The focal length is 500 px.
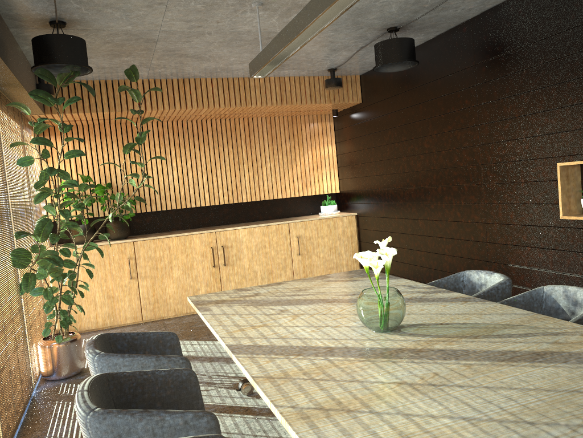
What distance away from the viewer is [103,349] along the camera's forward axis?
3484 mm

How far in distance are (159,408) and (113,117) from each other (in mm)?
5455

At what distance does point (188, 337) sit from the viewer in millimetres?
6576

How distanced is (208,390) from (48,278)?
11.4 feet

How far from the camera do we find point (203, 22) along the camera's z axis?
16.1 ft

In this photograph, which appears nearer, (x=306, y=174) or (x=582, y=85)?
(x=582, y=85)

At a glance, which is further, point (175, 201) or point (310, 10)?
point (175, 201)

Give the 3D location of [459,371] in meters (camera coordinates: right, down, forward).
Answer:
(0.77, 0.69, 2.30)

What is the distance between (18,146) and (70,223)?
1.43 m

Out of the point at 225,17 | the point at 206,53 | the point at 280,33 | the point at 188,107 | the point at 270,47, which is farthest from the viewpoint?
the point at 188,107

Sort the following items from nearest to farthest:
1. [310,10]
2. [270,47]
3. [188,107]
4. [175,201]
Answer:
1. [310,10]
2. [270,47]
3. [188,107]
4. [175,201]

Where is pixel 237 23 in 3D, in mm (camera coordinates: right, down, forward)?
(-542, -1945, 5036)

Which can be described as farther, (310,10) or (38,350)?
(38,350)

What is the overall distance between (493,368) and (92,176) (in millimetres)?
6983

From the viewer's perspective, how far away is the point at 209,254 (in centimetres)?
789

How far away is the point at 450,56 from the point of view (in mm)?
5962

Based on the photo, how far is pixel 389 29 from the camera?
18.6ft

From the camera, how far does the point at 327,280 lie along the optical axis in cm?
471

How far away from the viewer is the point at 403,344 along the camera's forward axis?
2745 millimetres

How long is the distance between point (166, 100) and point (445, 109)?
377cm

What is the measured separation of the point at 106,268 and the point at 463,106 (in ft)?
17.5

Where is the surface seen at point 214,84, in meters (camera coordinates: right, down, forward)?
(-1.11, -1.94, 7.31)

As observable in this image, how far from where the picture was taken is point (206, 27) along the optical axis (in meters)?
5.07
